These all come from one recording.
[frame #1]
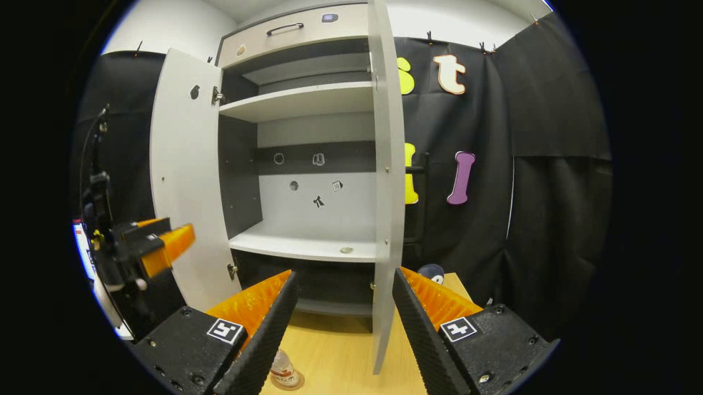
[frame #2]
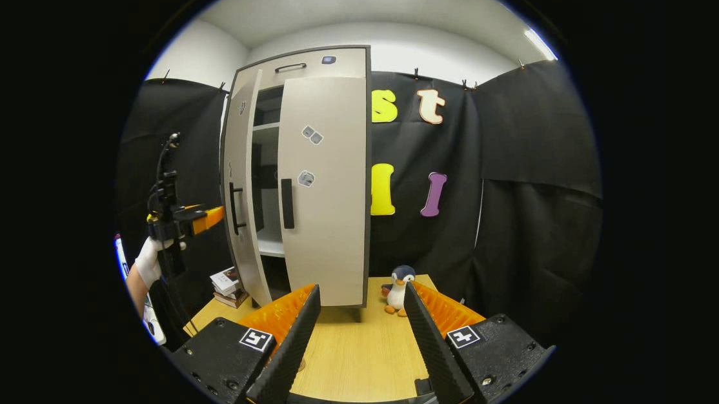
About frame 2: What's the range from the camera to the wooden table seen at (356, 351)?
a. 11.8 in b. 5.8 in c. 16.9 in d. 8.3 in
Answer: c.
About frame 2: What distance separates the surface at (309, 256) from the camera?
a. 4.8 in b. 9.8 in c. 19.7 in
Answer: c.
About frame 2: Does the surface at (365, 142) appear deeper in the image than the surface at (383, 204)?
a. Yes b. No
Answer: b.
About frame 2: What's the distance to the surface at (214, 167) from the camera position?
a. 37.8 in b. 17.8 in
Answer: a.
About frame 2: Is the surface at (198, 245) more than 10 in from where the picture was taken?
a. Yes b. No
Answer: a.
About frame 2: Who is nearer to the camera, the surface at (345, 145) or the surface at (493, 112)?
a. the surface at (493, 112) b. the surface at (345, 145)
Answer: b.
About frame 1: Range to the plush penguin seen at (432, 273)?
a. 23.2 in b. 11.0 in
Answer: a.
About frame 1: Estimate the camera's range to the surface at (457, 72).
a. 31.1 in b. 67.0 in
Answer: a.
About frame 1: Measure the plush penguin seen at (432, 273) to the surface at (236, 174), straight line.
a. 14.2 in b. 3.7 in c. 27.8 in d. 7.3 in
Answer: c.
